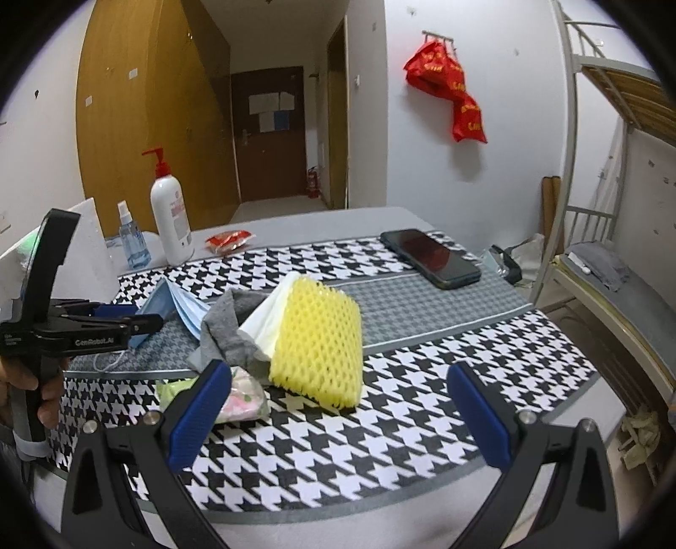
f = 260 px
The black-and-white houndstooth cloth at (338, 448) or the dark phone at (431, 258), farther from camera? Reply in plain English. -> It would be the dark phone.
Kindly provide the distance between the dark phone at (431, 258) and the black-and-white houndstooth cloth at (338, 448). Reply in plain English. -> About 0.9 ft apart.
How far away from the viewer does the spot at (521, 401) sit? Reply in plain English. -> The depth is 0.5 ft.
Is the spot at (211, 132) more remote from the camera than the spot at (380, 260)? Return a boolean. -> true
